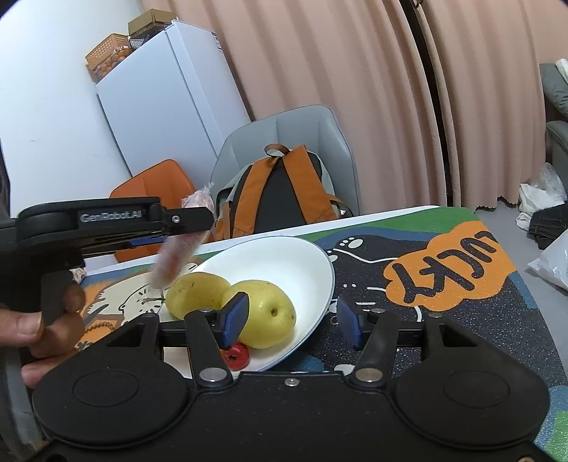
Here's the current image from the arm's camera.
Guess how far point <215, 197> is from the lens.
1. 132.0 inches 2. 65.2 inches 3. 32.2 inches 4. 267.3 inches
3
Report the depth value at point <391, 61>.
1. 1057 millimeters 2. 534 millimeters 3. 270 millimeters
1
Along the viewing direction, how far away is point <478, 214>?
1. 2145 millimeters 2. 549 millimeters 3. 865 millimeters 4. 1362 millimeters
4
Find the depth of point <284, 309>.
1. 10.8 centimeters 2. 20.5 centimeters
2
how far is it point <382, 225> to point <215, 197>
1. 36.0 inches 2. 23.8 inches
2
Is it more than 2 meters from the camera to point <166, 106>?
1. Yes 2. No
2
